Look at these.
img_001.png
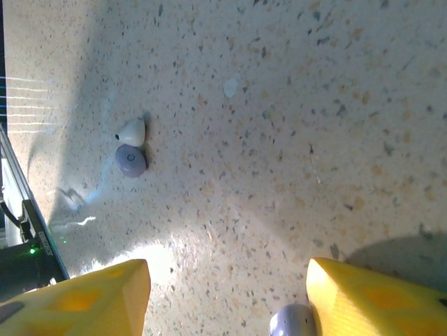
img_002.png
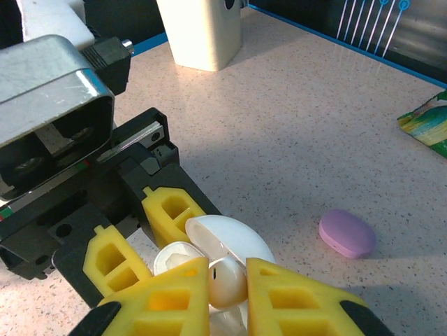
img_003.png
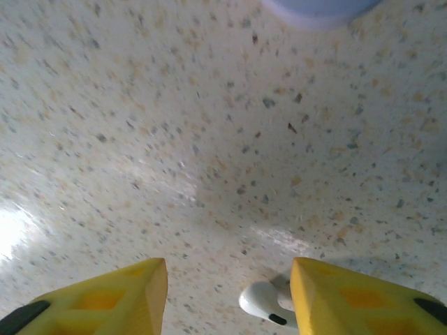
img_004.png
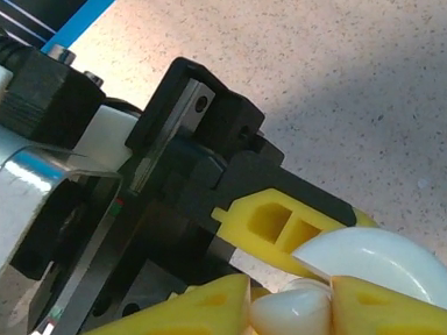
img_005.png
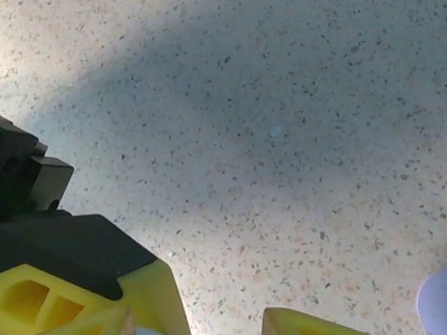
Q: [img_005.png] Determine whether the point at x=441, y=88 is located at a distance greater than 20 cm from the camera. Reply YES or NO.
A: YES
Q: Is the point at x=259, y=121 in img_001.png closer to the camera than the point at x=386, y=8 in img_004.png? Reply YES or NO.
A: YES
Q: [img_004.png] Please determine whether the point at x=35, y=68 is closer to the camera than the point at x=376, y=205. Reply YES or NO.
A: YES
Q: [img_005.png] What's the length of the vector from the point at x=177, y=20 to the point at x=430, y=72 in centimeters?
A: approx. 18.0 cm
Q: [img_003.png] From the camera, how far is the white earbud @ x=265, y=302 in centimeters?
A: approx. 10.6 cm
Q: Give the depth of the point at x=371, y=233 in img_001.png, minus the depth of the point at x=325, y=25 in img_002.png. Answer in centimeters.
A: -52.4 cm
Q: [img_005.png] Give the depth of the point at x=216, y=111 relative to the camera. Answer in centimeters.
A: approx. 32.9 cm
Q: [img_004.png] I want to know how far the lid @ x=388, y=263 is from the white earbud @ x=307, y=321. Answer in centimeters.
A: approx. 2.4 cm
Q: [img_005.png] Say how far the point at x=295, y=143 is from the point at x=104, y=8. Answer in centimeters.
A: approx. 20.0 cm
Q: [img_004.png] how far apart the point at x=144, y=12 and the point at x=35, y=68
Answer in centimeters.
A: approx. 50.6 cm
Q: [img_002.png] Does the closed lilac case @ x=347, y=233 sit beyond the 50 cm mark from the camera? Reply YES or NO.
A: NO
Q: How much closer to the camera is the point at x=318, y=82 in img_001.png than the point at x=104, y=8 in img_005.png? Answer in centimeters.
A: 29.4 cm
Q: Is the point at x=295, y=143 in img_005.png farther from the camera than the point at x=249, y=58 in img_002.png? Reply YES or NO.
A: NO
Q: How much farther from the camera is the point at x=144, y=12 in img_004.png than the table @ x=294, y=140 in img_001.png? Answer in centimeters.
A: 46.7 cm
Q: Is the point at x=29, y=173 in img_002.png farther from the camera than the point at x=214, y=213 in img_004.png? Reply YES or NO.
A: NO
